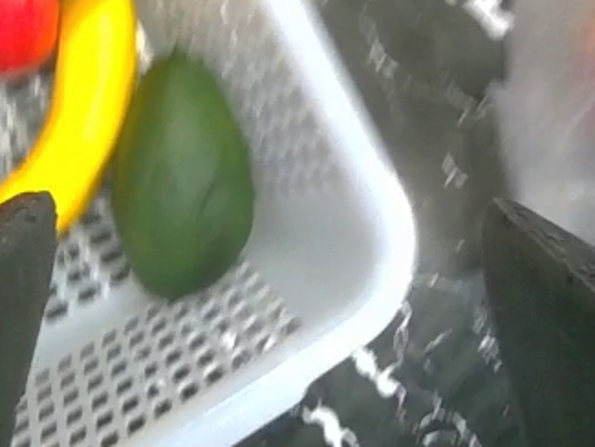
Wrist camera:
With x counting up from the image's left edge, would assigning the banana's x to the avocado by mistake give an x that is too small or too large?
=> Too small.
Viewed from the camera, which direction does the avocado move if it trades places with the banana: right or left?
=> Left.
